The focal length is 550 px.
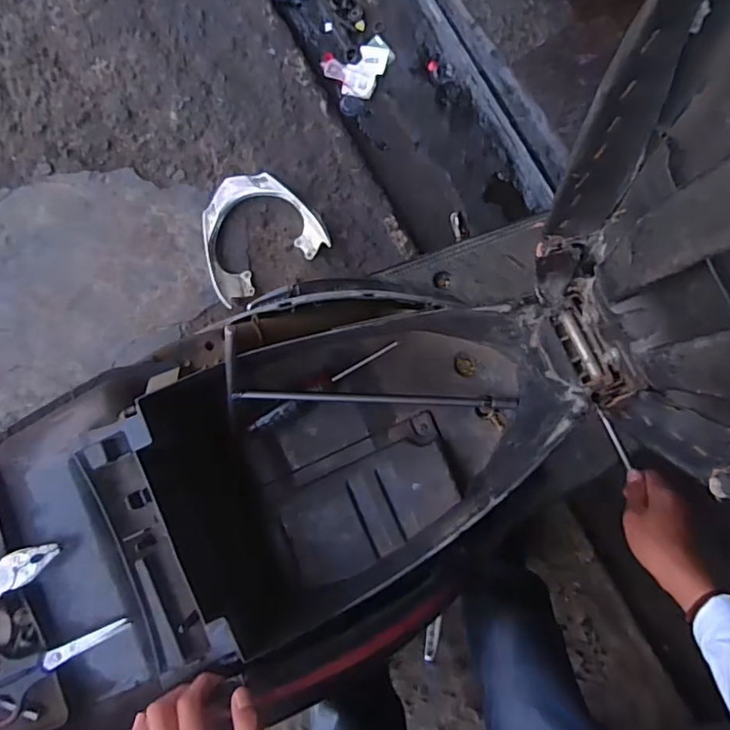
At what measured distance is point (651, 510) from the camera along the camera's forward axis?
550 millimetres

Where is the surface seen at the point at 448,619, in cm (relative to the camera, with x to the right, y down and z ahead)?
(16.6, 51.1, 113.0)

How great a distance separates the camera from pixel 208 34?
3.926 feet

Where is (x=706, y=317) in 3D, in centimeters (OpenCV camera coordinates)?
(21.4, -3.1, 35.0)

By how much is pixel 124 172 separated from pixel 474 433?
105.0cm

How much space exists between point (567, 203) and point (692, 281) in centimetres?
10.0

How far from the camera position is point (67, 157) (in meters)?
1.239

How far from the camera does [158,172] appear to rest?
1221 mm

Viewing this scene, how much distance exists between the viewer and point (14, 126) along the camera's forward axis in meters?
1.276

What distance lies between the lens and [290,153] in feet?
3.860

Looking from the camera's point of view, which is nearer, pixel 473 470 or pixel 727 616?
pixel 727 616

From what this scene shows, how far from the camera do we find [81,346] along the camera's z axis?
1.211 m

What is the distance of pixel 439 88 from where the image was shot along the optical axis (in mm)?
1147

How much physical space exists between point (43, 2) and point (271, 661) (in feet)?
4.913

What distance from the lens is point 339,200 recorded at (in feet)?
3.807

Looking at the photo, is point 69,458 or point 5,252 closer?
point 69,458

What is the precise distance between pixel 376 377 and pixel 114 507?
0.939 ft

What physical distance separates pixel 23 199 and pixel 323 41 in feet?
2.531

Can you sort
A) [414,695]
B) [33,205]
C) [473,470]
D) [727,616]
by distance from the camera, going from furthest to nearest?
[33,205]
[414,695]
[473,470]
[727,616]

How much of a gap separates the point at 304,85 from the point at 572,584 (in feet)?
3.810

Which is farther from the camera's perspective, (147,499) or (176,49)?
(176,49)

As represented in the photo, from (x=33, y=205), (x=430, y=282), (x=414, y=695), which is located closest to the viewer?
(x=430, y=282)

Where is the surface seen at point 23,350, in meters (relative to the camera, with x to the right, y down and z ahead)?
(-0.776, -0.035, 1.239)
